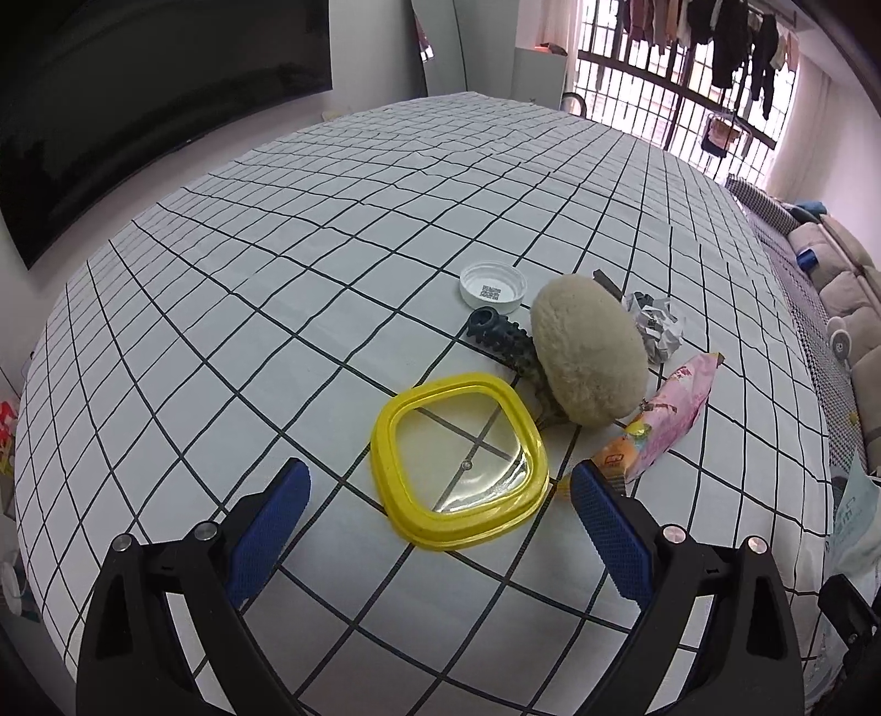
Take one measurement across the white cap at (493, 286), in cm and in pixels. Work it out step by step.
Real span ≈ 4.3 cm
Edges: (459, 280), (526, 293)
Span in the image = √((526 - 459)² + (293 - 280)²) = 68 px
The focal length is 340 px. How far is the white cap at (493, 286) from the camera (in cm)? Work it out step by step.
Depth = focal length · real span / span in the image = 340 · 4.3 / 68 = 21.5 cm
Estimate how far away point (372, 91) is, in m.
1.335
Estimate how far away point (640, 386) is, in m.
0.116
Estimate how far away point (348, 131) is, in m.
0.450
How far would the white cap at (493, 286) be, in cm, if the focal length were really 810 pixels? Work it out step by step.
Depth = focal length · real span / span in the image = 810 · 4.3 / 68 = 51.2 cm
